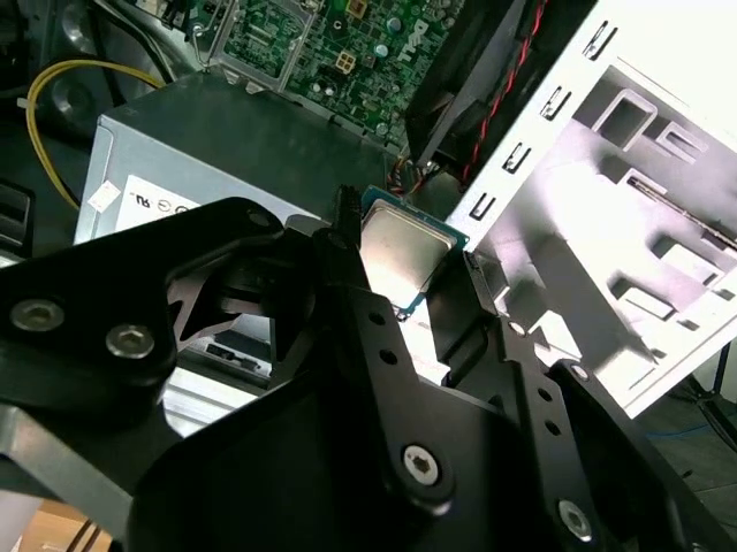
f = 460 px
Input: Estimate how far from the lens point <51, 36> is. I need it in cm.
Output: 29.7 centimeters
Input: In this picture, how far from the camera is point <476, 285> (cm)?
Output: 13.4 centimeters
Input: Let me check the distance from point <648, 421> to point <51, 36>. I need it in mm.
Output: 2051 millimeters
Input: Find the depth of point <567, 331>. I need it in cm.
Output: 42.1 centimeters
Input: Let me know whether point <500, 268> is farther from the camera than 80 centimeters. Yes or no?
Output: no
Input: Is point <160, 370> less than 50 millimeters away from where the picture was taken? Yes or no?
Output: no
